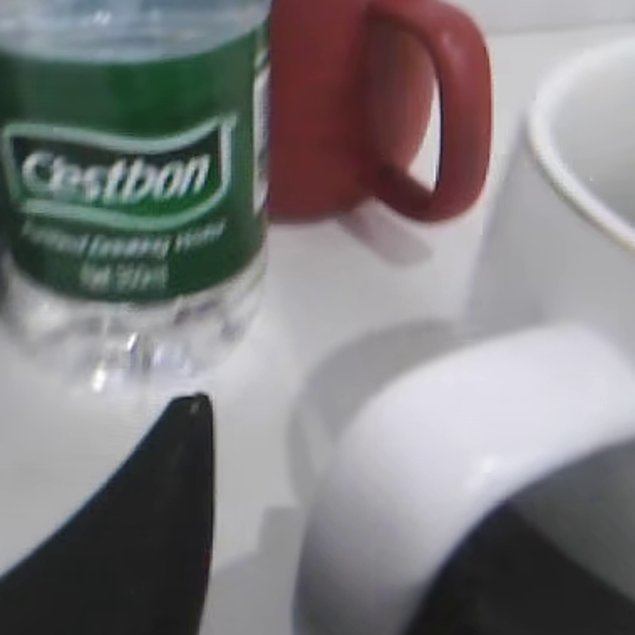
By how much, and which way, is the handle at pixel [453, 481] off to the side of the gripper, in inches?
0.6 in to the right.

